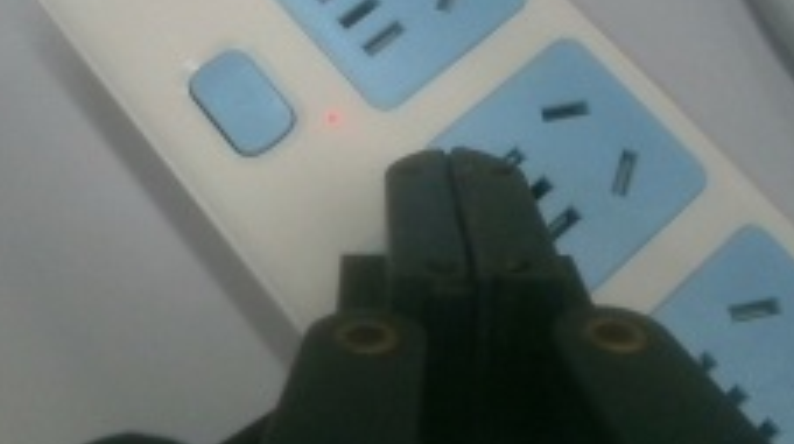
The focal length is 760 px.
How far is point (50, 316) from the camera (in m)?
0.141
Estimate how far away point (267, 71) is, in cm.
12.5
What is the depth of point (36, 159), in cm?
14.9
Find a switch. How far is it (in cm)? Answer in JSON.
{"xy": [243, 103], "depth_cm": 12.4}
